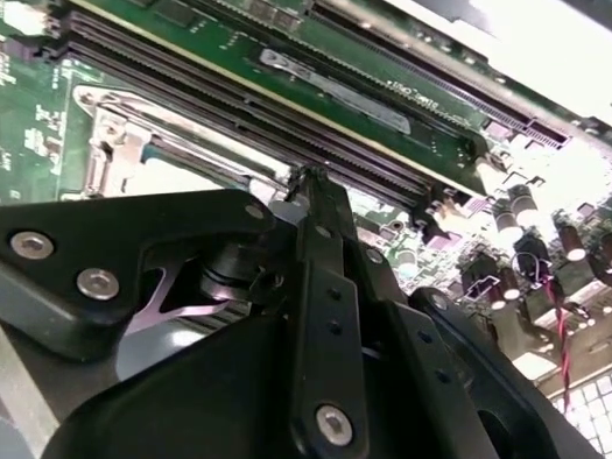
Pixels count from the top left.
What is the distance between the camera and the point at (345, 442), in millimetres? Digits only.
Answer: 63
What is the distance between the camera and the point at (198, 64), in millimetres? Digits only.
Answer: 147
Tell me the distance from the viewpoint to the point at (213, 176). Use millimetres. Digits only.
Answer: 175
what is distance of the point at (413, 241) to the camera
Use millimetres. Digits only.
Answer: 193
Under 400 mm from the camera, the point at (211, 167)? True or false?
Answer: True
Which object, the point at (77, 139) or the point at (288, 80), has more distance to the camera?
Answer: point at (77, 139)
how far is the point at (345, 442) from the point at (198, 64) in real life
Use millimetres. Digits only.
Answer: 124
